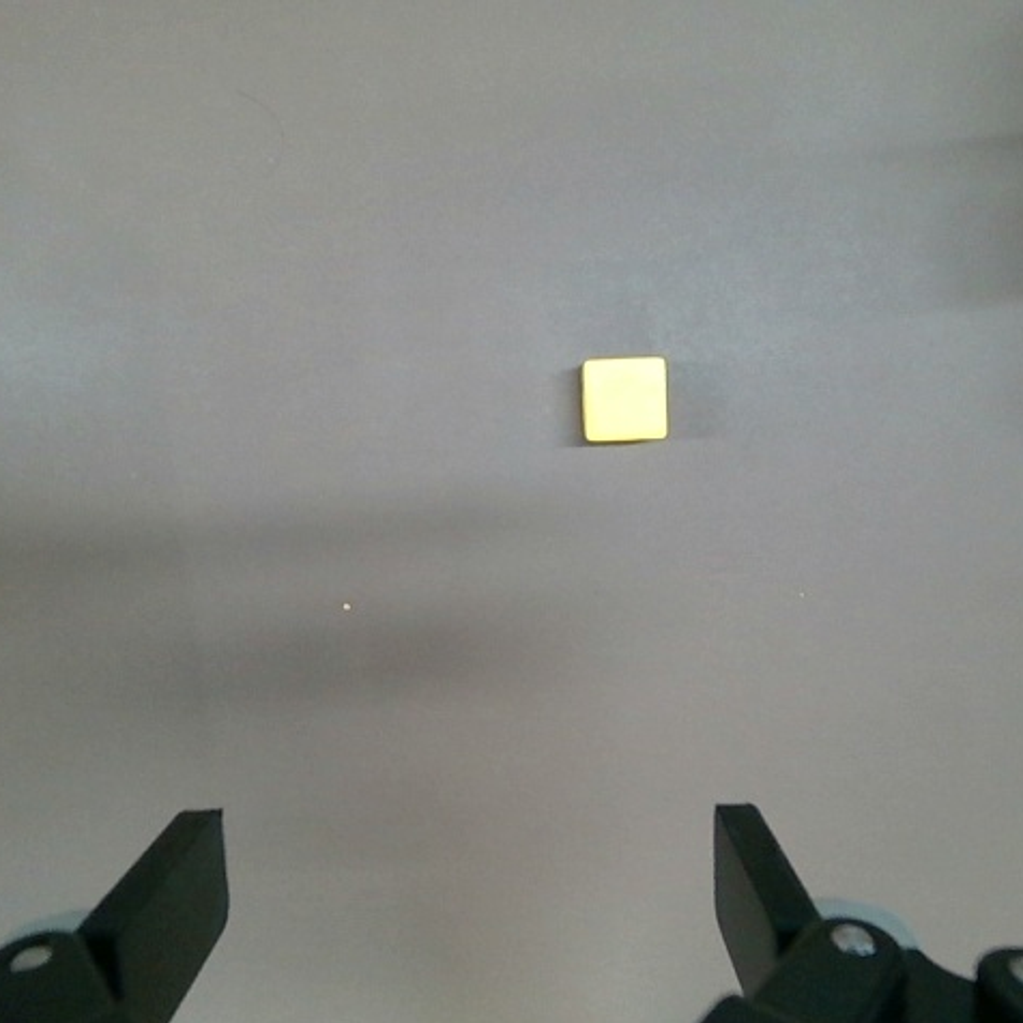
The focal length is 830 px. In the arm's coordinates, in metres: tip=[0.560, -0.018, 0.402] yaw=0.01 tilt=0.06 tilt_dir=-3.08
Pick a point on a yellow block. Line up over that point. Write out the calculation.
Yellow block: at (622, 387)
Where the gripper would land: (541, 535)
Gap right in the image ≈ 0.052 m
Gap up in the image ≈ 0.097 m
Image right, in the arm's axes = (cos(yaw), sin(yaw)) = (cos(0.01), sin(0.01)) = (1.000, 0.010)
Image up, in the arm's axes = (-sin(yaw), cos(yaw)) = (-0.010, 1.000)
Move = gap right × image right + gap up × image up = 0.052 × (1.000, 0.010) + 0.097 × (-0.010, 1.000) = (0.051, 0.098) m
Goal = tip + move = (0.560, -0.018) + (0.051, 0.098) = (0.611, 0.080) m
Length of the move = √(0.051² + 0.098²) = 0.110 m
Lined up already (within 0.02 m)? 0.110 ≥ 0.02, so no
